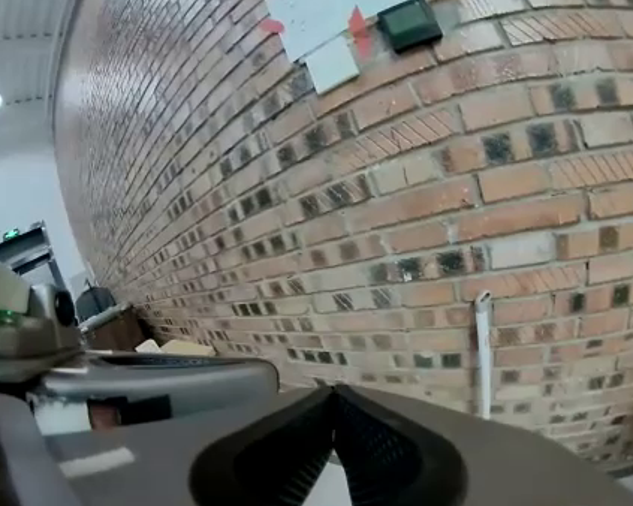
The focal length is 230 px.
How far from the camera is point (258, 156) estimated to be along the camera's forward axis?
20.68 inches

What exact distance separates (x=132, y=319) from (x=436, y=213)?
90.90 inches

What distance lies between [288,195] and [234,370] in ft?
1.51

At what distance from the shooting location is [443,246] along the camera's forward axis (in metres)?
0.38

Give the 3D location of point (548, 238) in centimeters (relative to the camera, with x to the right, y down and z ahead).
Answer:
(38.9, -3.5, 27.1)

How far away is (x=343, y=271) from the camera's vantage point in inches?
19.91

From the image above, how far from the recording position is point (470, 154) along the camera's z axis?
30.9 cm

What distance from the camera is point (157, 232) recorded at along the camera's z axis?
937mm

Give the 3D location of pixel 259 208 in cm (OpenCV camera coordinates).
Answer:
(-14.5, -11.3, 57.2)

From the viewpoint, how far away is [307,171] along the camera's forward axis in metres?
0.47

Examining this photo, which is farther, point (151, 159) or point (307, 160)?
point (151, 159)

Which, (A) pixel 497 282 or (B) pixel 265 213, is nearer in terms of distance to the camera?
(A) pixel 497 282

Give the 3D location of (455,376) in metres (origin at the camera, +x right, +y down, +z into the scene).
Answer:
(0.330, 0.293, 0.431)

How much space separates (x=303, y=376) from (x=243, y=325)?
0.941ft

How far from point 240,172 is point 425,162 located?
443 millimetres

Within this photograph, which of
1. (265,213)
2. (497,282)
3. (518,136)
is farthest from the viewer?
(265,213)

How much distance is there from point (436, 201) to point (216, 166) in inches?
22.49

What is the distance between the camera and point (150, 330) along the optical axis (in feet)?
5.42

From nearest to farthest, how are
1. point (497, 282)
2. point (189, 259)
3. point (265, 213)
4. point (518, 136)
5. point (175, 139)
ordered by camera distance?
point (518, 136) < point (497, 282) < point (265, 213) < point (175, 139) < point (189, 259)

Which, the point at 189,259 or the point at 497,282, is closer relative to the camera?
the point at 497,282

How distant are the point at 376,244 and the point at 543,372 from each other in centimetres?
48.4

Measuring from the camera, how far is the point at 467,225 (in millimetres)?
343

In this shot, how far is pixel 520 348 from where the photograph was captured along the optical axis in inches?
13.19
